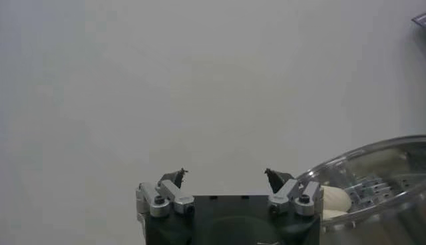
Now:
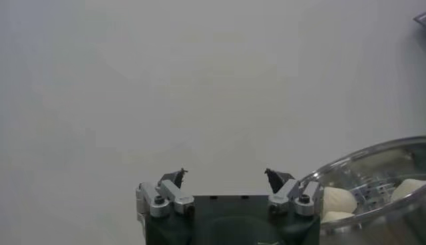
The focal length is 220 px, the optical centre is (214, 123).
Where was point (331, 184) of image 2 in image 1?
[326, 183]
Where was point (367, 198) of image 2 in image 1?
[361, 197]
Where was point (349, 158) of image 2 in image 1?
[345, 157]
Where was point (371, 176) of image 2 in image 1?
[366, 175]
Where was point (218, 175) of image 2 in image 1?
[213, 172]
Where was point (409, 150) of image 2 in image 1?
[405, 149]
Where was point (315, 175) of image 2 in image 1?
[310, 174]
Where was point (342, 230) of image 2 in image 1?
[335, 228]
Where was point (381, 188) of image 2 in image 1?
[376, 188]
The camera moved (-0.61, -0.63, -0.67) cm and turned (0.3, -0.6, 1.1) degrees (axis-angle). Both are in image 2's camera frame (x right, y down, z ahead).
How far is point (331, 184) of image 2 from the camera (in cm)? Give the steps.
In image 1: (326, 183)
Lens distortion: small
Corrected for the turn = (326, 183) rotated by (-0.3, 0.6, -1.1) degrees = (330, 182)
Parallax in y = 182 - 184 = -2 px, too small to triangulate
Depth ≈ 48.7 cm
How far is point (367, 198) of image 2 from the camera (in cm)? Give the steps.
In image 1: (361, 197)
Lens distortion: small
Corrected for the turn = (361, 197) rotated by (-0.3, 0.6, -1.1) degrees = (366, 196)
Parallax in y = 196 - 198 = -2 px, too small to triangulate
Depth ≈ 43.0 cm
